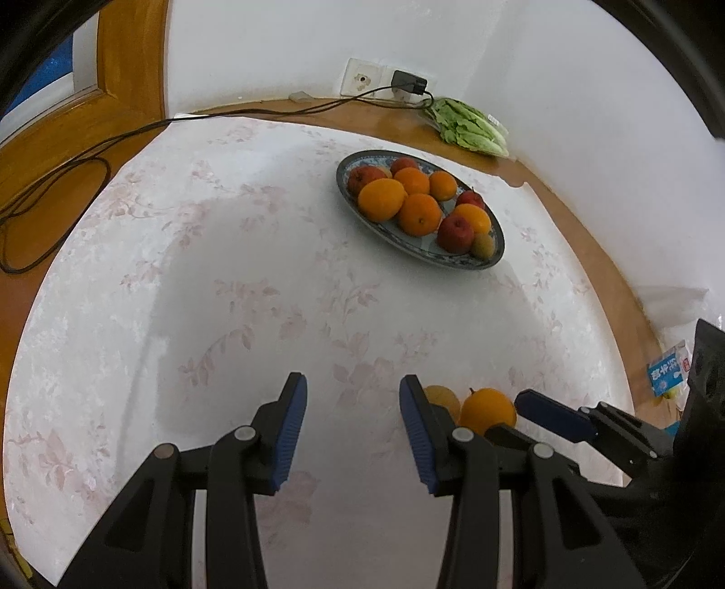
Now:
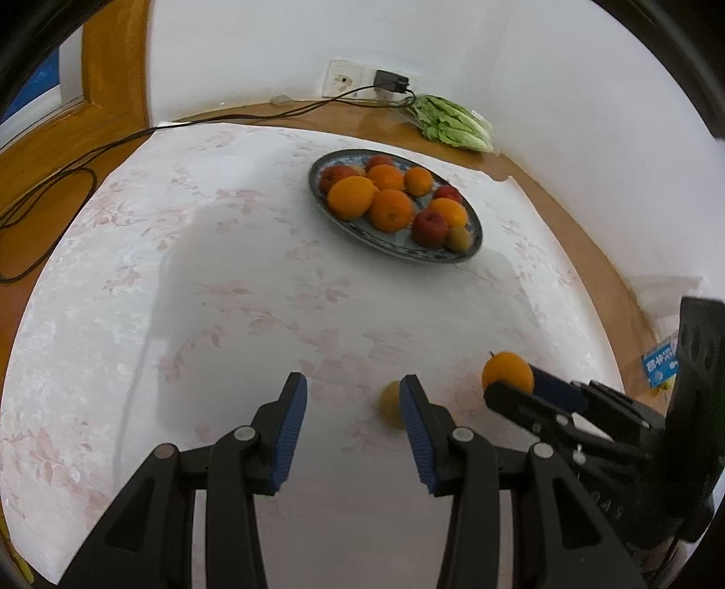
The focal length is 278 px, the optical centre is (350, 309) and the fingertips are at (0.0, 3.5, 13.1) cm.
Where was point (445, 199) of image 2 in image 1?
[469, 205]
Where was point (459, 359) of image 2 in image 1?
[481, 366]
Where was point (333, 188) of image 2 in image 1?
[363, 190]
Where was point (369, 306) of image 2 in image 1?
[398, 311]
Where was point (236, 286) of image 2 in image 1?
[265, 286]
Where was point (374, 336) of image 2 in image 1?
[404, 341]
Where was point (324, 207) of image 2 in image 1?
[354, 208]
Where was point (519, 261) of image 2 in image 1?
[536, 268]
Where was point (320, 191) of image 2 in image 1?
[348, 192]
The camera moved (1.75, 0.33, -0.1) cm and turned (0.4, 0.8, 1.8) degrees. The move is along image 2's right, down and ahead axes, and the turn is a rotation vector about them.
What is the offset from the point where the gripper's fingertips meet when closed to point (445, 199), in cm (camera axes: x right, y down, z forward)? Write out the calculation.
In image 1: (469, 205)
Lens distortion: too large to triangulate
Depth by eye ~ 23.1 cm
Right of the camera ~ 8.8 cm
Down from the camera ~ -10.2 cm
Offset = (right, down, depth) - fingertips = (8.8, -10.2, 23.1) - (0.0, 3.5, 13.1) = (8.8, -13.7, 10.0) cm
If I closed now, would that point be between the fingertips? no
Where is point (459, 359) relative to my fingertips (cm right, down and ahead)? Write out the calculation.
In image 1: (481, 366)
Lens distortion: too large to triangulate
Depth by eye ~ 18.1 cm
Right of the camera ~ 7.6 cm
Down from the camera ~ 3.5 cm
Offset = (right, down, depth) - fingertips = (7.6, 3.5, 18.1) - (0.0, 3.5, 13.1) = (7.6, 0.0, 5.0) cm
If I closed now, would that point be between the fingertips? no
